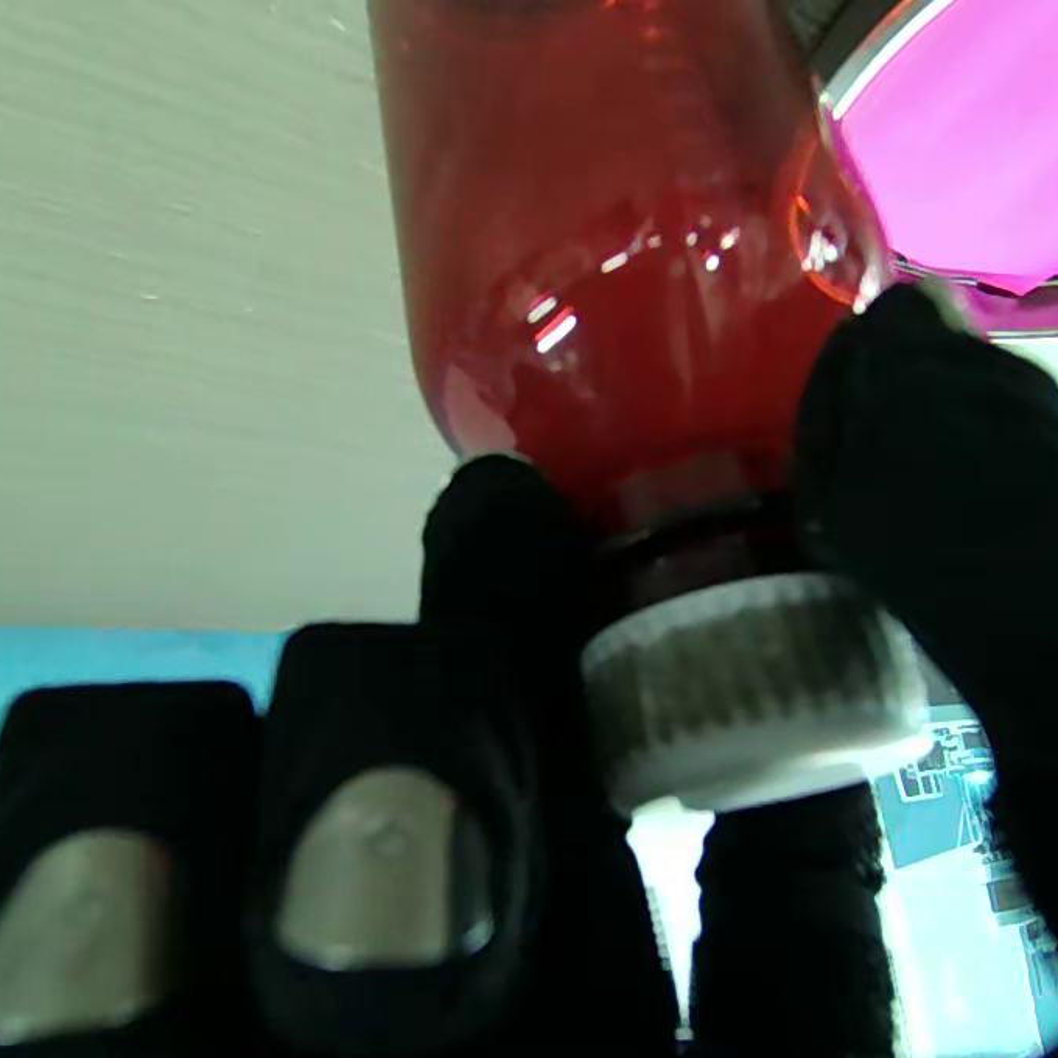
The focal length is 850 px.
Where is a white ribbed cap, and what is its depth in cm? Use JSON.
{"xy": [746, 694], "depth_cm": 8.4}
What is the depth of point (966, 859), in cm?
86.3
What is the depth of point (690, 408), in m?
0.097
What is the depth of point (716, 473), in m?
0.095
